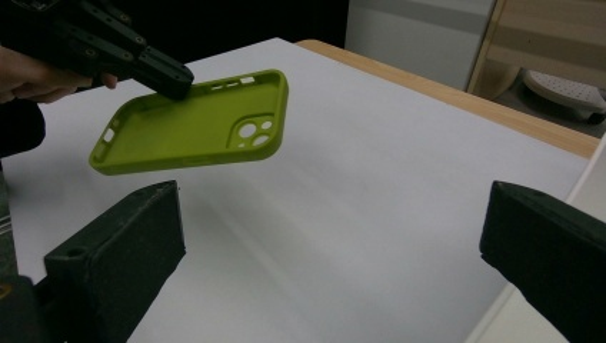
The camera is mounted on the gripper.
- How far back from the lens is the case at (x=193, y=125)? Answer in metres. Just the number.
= 0.233
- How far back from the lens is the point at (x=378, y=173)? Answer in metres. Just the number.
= 0.328
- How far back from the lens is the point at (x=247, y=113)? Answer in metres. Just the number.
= 0.223
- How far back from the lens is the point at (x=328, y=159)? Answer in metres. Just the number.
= 0.349
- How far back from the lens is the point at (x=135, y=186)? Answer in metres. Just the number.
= 0.320
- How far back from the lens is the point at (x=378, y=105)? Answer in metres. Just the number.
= 0.441
